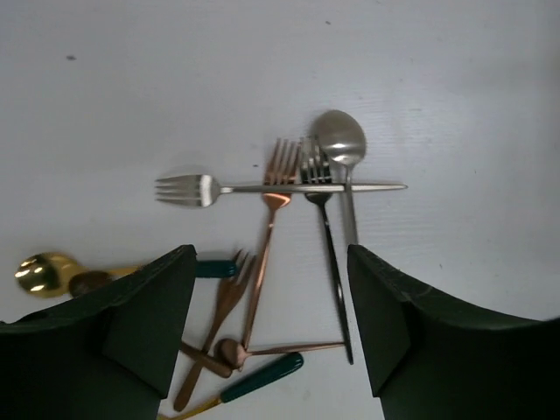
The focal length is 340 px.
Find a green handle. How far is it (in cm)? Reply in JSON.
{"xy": [262, 376], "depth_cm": 31.2}
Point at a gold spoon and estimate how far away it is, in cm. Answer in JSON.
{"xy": [39, 270], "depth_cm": 28.3}
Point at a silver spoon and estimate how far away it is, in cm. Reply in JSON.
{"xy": [339, 138], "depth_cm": 30.0}
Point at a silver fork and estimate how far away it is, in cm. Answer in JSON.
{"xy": [187, 187], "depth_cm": 29.8}
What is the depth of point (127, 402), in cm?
8.5
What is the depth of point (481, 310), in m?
0.08
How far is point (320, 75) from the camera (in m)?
0.30
